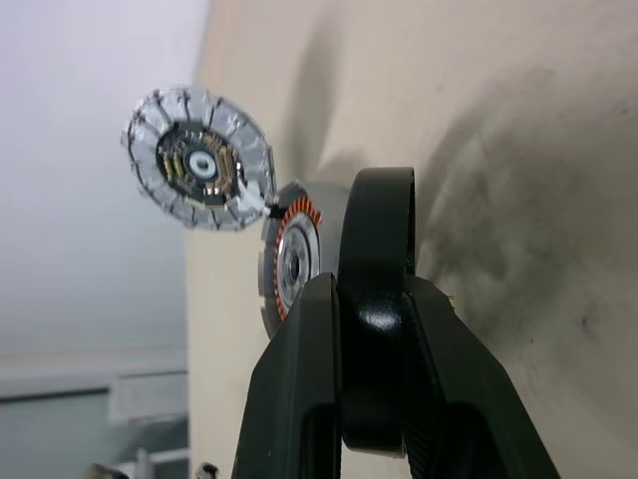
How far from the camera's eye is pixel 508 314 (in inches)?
4.80

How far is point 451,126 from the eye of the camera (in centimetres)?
14.8

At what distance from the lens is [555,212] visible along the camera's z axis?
10.9 cm

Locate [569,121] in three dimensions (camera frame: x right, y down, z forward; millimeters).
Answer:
(70, -32, 106)

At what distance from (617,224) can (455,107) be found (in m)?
0.072

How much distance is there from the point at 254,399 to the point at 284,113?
0.274 m

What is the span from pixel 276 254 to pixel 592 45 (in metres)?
0.182

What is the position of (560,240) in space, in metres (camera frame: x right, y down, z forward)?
(0.068, 0.000, 0.108)

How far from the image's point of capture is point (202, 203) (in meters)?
0.251

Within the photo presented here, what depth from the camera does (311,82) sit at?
0.874 ft

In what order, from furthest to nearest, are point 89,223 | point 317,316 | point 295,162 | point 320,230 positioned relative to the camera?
1. point 89,223
2. point 295,162
3. point 320,230
4. point 317,316

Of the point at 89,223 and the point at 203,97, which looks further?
the point at 89,223

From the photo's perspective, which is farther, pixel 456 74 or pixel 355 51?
pixel 355 51

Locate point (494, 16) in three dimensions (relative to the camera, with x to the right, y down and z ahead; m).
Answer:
(0.061, -0.076, 0.132)

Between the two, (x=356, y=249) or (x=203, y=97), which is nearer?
(x=356, y=249)

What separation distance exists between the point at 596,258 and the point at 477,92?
0.070m

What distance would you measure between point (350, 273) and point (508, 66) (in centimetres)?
9.3

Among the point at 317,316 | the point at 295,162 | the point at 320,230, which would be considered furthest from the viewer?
the point at 295,162

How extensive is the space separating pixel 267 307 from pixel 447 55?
0.556ft

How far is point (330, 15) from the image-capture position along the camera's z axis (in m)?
0.243

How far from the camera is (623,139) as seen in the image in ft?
0.310

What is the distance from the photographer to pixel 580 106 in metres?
0.104

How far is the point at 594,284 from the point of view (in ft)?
0.327
